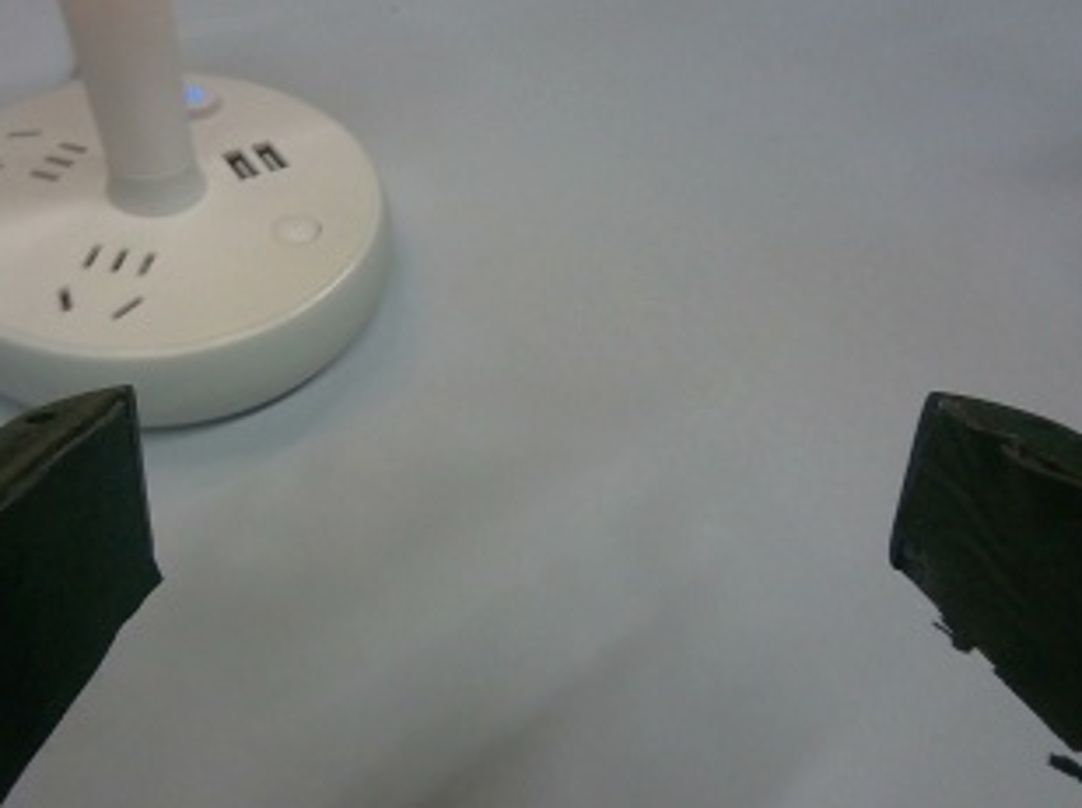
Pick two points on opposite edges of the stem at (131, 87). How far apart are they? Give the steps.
Physical span ≈ 2.0 cm
Opposite edges: (89, 96), (182, 77)
Apparent span = √((182 - 89)² + (96 - 77)²) = 95 px
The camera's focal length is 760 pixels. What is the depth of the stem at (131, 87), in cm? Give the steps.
Depth = focal length · physical span / apparent span = 760 · 2.0 / 95 = 16.0 cm
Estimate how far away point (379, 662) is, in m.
0.156
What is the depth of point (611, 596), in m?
0.171
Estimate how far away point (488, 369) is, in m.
0.209
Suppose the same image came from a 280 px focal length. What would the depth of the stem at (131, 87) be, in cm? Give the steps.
Depth = focal length · physical span / apparent span = 280 · 2.0 / 95 = 5.9 cm
